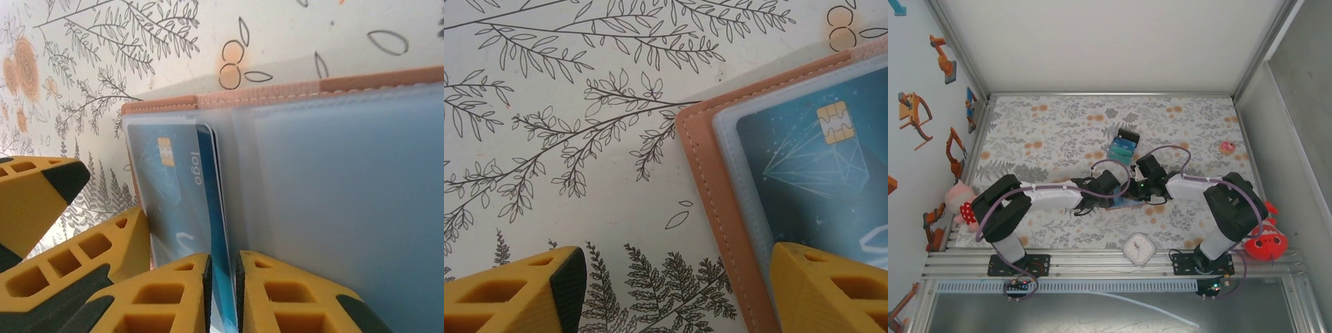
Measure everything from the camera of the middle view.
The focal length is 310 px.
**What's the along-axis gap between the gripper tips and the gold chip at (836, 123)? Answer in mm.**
17 millimeters.

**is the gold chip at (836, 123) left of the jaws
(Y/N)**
N.

